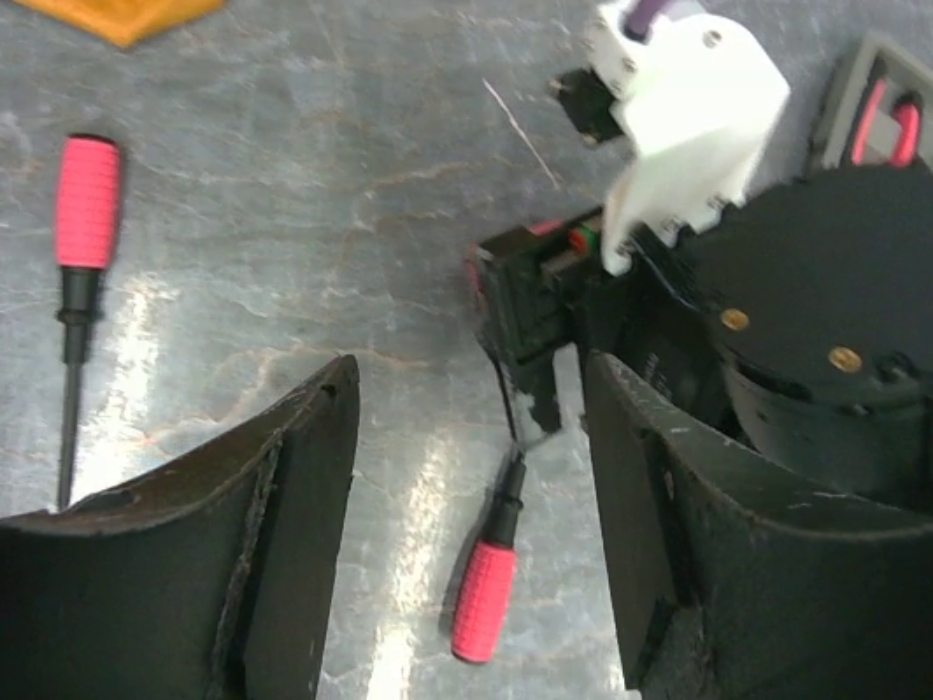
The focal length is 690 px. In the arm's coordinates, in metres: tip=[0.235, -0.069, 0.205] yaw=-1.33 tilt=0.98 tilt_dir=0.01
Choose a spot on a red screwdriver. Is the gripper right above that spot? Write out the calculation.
Red screwdriver: at (86, 192)
Spot straight below the gripper: (344, 355)
Error right in the picture ≈ -0.111 m
Error up in the picture ≈ 0.068 m
Picture right, in the arm's axes = (cos(yaw), sin(yaw)) = (cos(-1.33), sin(-1.33)) = (0.238, -0.971)
Picture up, in the arm's axes = (-sin(yaw), cos(yaw)) = (0.971, 0.238)
Move = error right × picture right + error up × picture up = -0.111 × (0.238, -0.971) + 0.068 × (0.971, 0.238) = (0.040, 0.124) m
New position = tip + move = (0.235, -0.069) + (0.040, 0.124) = (0.275, 0.055) m
Distance to move = √(0.040² + 0.124²) = 0.130 m
Lined up (within 0.02 m)? 0.130 ≥ 0.02, so no
